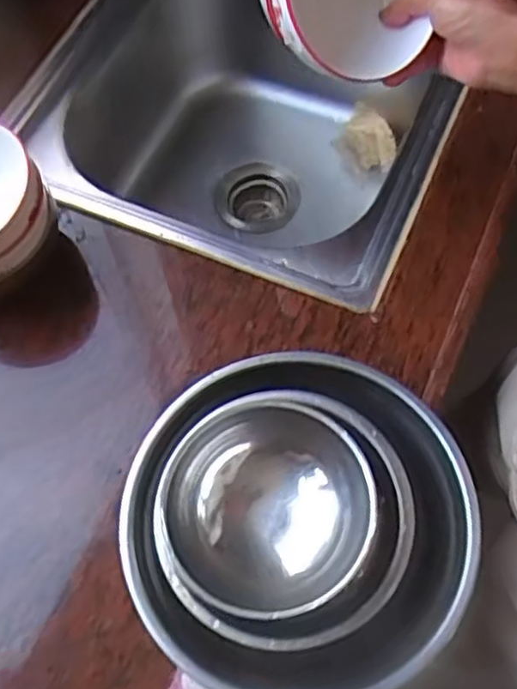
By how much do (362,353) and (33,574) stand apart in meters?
0.305

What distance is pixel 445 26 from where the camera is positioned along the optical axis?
1.472ft

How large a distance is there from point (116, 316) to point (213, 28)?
19.44 inches

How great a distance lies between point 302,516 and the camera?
1.263 feet

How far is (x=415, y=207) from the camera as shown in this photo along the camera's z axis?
0.627 meters

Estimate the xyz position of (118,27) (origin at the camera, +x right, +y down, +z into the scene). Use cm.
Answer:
(-15.9, -36.3, 77.6)

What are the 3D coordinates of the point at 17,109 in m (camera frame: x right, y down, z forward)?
(-0.248, -0.242, 0.698)

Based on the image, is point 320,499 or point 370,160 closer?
point 320,499

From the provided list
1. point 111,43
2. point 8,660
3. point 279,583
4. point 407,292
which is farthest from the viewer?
point 111,43

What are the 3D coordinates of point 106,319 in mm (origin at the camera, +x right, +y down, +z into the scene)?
(-130, -21, 581)

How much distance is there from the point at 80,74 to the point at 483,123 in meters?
0.436

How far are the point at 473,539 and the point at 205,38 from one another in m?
0.722

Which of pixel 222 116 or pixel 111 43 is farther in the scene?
pixel 222 116

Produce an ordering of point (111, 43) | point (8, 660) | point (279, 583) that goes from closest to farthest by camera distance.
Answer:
point (279, 583)
point (8, 660)
point (111, 43)

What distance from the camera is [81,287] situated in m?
0.601

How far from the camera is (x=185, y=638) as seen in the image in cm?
42.5

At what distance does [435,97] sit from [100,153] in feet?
1.336

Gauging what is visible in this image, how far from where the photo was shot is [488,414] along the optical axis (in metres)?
0.814

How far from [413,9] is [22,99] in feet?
1.388

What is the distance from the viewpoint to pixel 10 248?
0.522 metres

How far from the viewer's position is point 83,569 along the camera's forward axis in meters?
0.493

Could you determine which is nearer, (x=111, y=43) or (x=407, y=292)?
(x=407, y=292)

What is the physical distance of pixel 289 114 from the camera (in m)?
0.960
